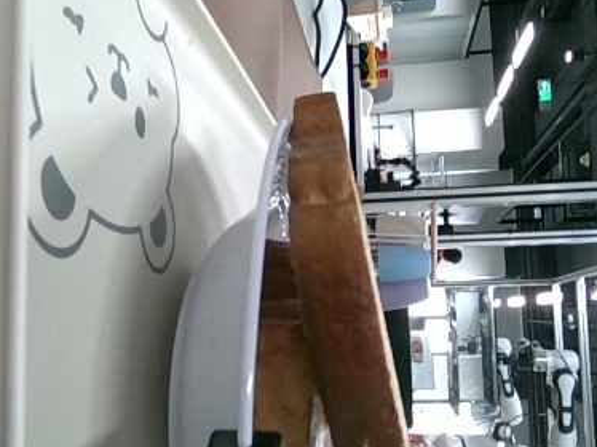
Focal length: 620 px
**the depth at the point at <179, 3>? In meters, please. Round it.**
0.25

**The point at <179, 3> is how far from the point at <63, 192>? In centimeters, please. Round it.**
12

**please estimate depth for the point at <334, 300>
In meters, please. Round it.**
0.17

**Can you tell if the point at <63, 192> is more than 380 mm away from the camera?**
no

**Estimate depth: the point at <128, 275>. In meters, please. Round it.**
0.20

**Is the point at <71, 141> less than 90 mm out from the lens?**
no

